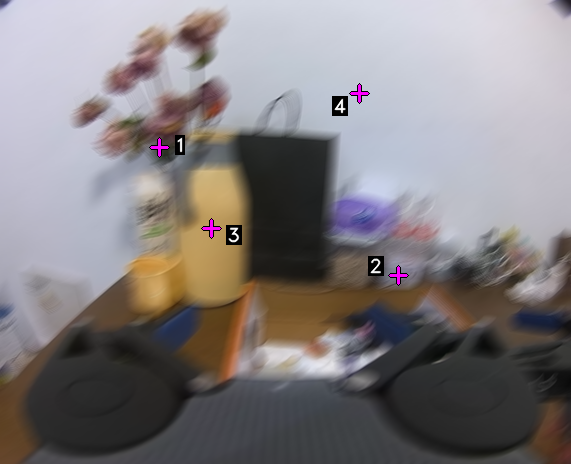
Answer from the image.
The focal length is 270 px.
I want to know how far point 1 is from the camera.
52.5cm
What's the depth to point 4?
59.7cm
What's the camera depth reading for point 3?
44.1cm
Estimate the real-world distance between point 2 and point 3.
43.4cm
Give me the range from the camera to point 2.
58.6cm
